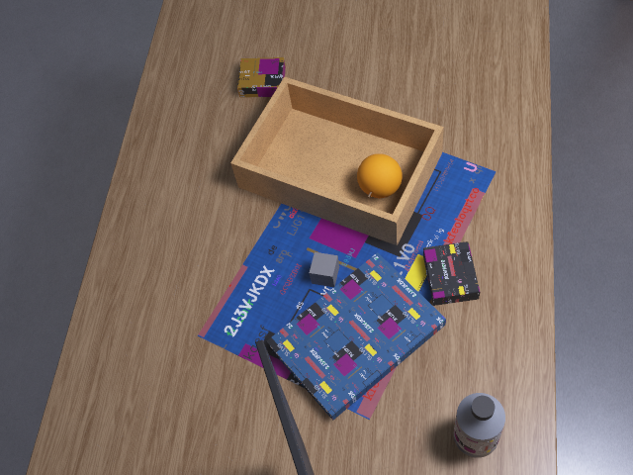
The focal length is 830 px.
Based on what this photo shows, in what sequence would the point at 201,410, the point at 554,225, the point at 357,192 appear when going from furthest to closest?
the point at 554,225, the point at 357,192, the point at 201,410

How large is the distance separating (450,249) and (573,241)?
0.90 metres

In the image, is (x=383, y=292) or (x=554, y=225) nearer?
(x=383, y=292)

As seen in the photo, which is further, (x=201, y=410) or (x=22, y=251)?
(x=22, y=251)

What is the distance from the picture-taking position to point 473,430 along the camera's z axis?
43.22 inches

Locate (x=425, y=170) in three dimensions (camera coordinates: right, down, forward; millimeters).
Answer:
(180, -110, 1365)

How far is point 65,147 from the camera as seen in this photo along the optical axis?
2.41 meters

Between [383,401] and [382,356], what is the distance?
2.59 inches

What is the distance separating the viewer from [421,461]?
1.18 m

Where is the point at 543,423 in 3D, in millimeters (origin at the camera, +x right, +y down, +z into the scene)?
(328, 268, 1193)

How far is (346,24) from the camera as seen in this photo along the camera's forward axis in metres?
1.61

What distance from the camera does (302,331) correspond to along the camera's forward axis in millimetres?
1275

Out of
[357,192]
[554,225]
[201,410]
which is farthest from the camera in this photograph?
[554,225]

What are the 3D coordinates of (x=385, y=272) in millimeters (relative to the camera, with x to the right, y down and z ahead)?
(109, 56, 1311)

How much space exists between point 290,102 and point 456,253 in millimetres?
426

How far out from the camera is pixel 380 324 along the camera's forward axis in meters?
1.27

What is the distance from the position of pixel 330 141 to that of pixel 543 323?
0.49 m

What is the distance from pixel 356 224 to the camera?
1361 mm

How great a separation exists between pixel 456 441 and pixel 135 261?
1.981 feet

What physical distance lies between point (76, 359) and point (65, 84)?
1.44 m

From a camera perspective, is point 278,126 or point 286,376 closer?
point 286,376

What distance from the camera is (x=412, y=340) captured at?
125.0 cm

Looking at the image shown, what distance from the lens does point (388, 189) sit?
4.450ft
